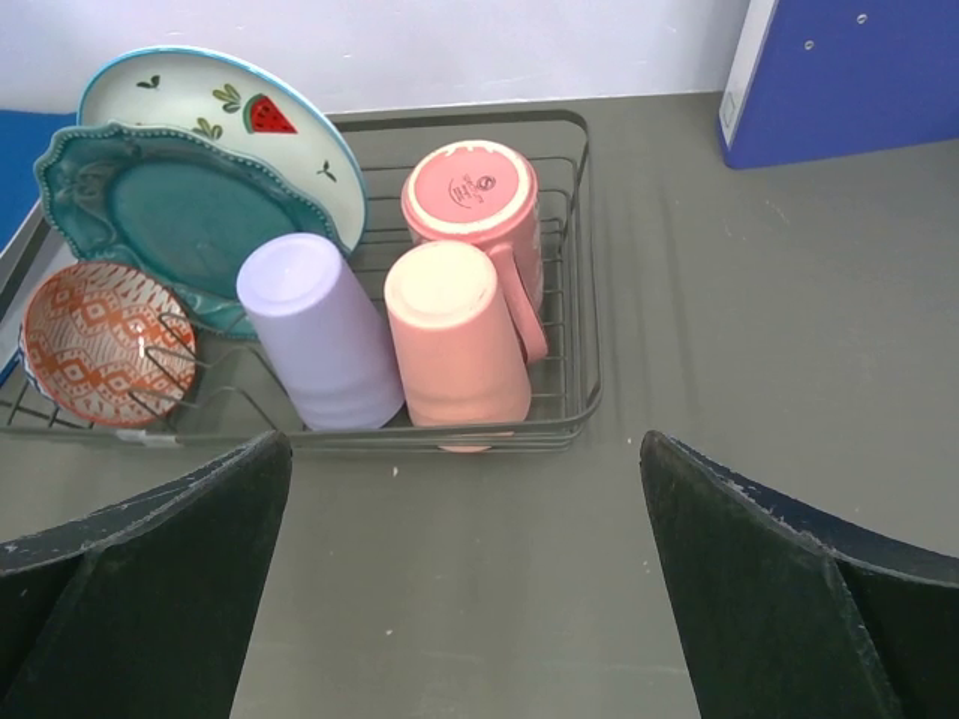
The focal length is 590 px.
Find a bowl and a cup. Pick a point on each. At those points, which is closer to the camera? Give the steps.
Bowl: pixel (92, 330), depth ≈ 40.6 cm
Cup: pixel (324, 336), depth ≈ 33.0 cm
Compare the depths: 33.0 < 40.6
Closer: cup
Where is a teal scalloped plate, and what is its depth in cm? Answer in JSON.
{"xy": [158, 201], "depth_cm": 38.1}
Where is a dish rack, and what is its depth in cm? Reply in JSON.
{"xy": [234, 400], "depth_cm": 46.7}
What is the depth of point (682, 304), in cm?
46.6
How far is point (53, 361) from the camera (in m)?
0.372
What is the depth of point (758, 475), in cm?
39.4
